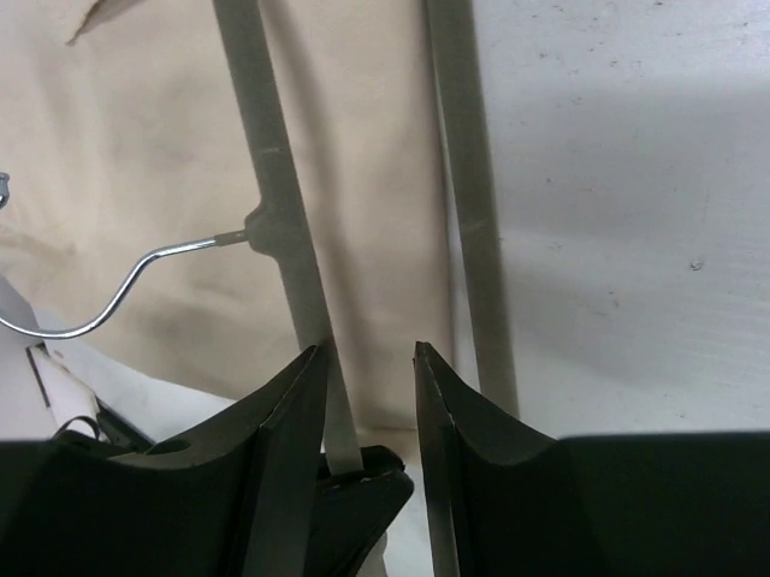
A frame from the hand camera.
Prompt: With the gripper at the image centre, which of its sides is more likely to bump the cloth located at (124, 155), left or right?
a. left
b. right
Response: a

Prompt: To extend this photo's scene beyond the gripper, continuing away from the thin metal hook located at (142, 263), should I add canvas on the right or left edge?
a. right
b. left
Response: a

